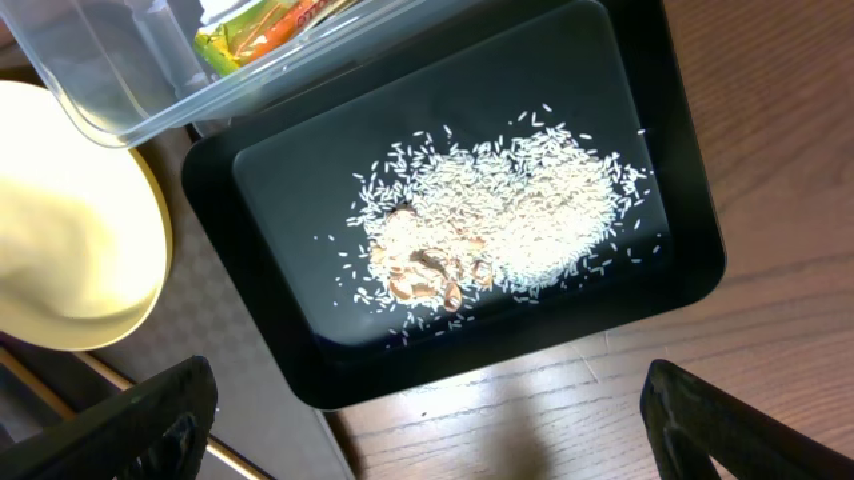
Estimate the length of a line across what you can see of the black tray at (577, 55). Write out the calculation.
Real size ≈ 27.4 cm
Opposite edges: (225, 262), (690, 123)
Size in pixels = √((690 - 225)² + (262 - 123)²) = 485 px
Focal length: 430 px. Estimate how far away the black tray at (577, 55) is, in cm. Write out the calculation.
Depth = focal length × real size / size in pixels = 430 × 27.4 / 485 = 24.3 cm
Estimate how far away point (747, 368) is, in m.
0.290
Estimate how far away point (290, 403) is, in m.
0.330
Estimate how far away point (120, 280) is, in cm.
31.4
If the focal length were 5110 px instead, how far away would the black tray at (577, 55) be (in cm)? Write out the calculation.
Depth = focal length × real size / size in pixels = 5110 × 27.4 / 485 = 288.7 cm
